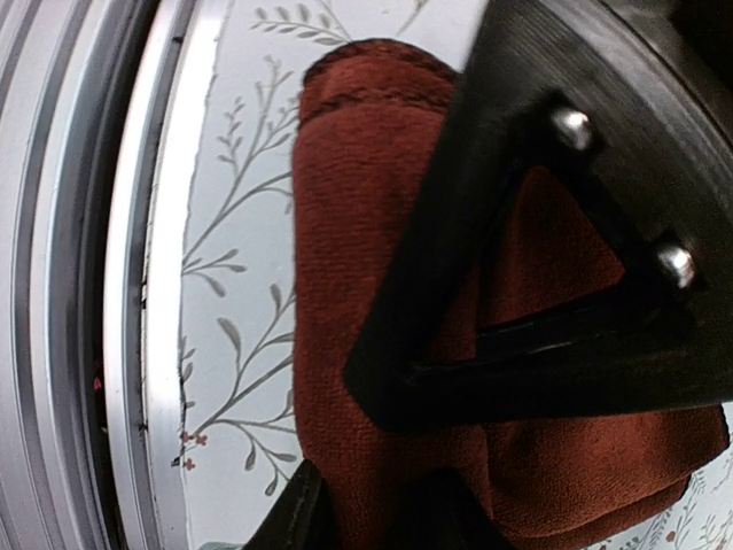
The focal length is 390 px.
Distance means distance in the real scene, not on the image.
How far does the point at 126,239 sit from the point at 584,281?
5.89 inches

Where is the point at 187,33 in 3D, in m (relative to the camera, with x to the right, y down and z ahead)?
(-0.071, -0.095, 0.123)

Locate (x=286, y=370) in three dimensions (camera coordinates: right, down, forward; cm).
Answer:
(-2.3, 2.7, 10.9)

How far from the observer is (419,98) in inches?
2.99

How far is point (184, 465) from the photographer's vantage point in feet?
0.34

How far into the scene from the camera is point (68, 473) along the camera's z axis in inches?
3.95

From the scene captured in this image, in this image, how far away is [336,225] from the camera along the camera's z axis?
78mm

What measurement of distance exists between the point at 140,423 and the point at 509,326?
13.2 centimetres

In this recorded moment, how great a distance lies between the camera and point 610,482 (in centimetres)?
10.6

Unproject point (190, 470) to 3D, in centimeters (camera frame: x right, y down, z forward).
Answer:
(-5.6, 6.2, 10.5)

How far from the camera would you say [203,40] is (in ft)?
0.35

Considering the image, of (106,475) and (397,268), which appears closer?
(397,268)

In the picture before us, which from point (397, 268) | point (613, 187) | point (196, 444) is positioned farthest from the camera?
point (196, 444)

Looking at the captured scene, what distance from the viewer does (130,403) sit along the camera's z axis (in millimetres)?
121

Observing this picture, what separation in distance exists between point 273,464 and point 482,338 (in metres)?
0.07

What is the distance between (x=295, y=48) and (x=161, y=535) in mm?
189

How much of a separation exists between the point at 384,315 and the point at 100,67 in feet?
0.43

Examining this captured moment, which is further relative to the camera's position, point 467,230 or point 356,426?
point 356,426

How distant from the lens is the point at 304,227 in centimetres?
8.2

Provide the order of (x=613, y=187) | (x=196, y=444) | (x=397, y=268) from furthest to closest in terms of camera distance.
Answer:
1. (x=196, y=444)
2. (x=397, y=268)
3. (x=613, y=187)

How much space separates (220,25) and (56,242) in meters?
0.09

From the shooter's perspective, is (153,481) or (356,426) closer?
(356,426)

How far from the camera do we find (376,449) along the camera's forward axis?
78 mm
